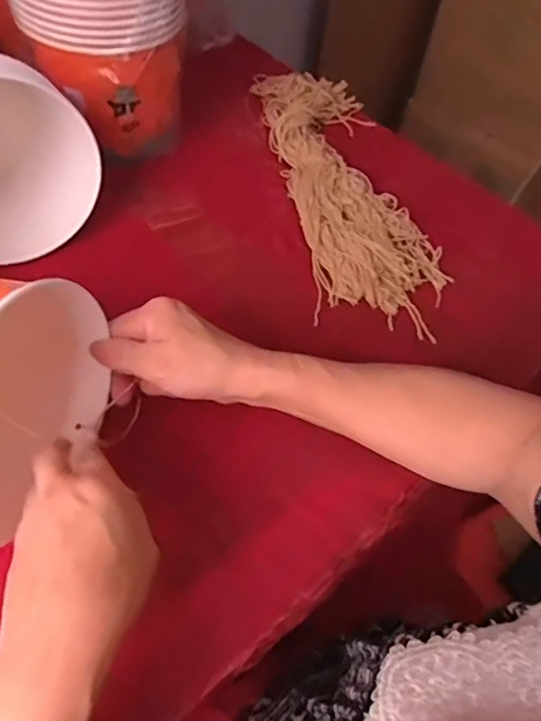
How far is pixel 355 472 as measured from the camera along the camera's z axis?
43.2 cm

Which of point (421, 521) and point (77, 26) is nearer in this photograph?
point (77, 26)

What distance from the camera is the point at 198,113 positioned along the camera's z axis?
0.712 m

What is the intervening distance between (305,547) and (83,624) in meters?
0.172

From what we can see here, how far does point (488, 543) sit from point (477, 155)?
1.140 meters

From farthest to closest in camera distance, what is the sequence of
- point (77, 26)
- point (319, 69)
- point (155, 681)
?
1. point (319, 69)
2. point (77, 26)
3. point (155, 681)

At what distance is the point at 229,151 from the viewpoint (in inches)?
26.56

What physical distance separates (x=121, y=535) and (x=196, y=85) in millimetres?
635

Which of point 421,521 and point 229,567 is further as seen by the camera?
point 421,521

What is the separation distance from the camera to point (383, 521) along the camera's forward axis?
428mm

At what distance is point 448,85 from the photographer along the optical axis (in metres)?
1.428

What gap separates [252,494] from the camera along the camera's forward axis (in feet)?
1.299

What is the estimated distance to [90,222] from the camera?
543mm

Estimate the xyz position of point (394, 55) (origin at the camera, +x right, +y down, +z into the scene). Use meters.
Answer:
(0.302, -0.742, 1.383)

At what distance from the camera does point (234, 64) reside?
0.776 metres

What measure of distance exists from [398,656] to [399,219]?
41.9cm

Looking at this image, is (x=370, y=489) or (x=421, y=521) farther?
(x=421, y=521)

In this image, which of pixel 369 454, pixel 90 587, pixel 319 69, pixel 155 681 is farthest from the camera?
pixel 319 69

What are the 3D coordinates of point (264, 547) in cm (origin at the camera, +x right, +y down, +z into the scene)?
(-0.4, 12.6, 38.3)

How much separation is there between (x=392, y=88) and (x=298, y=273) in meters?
1.125

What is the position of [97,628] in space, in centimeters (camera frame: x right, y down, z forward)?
(-7.8, 12.0, 25.4)

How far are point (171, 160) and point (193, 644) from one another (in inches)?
20.58

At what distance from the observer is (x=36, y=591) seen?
0.267 metres
